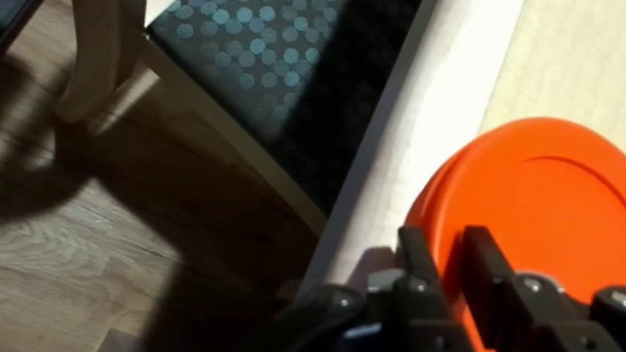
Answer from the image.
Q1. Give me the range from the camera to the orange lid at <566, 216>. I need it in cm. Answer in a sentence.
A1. The orange lid at <566, 216> appears at a camera distance of 17.4 cm.

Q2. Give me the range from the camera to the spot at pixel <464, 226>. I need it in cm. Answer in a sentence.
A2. The spot at pixel <464, 226> appears at a camera distance of 15.8 cm.

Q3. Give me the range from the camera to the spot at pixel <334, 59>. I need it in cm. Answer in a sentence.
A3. The spot at pixel <334, 59> appears at a camera distance of 54.5 cm.

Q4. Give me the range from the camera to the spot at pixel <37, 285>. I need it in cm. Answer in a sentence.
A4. The spot at pixel <37, 285> appears at a camera distance of 85.9 cm.

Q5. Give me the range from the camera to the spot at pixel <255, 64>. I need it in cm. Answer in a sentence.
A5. The spot at pixel <255, 64> appears at a camera distance of 52.0 cm.

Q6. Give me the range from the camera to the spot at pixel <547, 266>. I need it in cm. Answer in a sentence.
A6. The spot at pixel <547, 266> appears at a camera distance of 16.8 cm.

